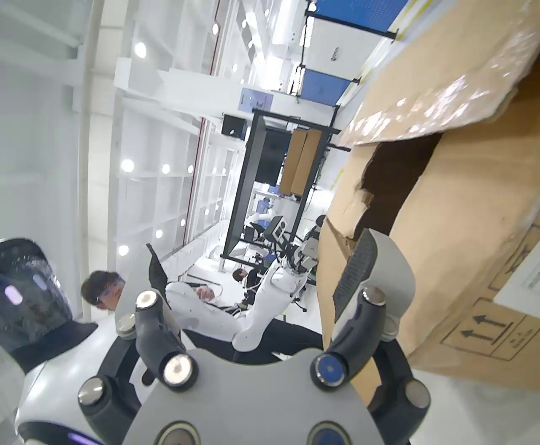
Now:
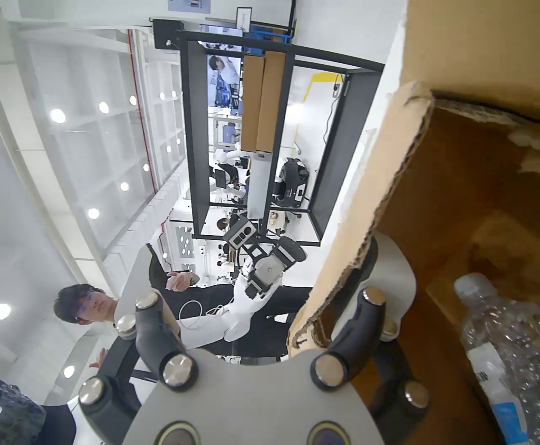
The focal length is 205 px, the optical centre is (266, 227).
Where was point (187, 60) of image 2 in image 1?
[255, 129]
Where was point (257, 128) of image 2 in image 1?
[293, 178]
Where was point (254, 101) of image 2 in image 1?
[294, 159]
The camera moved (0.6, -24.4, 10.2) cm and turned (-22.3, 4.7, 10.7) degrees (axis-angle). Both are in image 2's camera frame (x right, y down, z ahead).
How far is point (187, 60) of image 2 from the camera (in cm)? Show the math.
Match in image 1: (255, 129)
Lens distortion: too large to triangulate
Estimated depth ≈ 57.6 cm
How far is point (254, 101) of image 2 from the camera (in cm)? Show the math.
Match in image 1: (294, 159)
Lens distortion: too large to triangulate
Estimated depth ≈ 65.6 cm
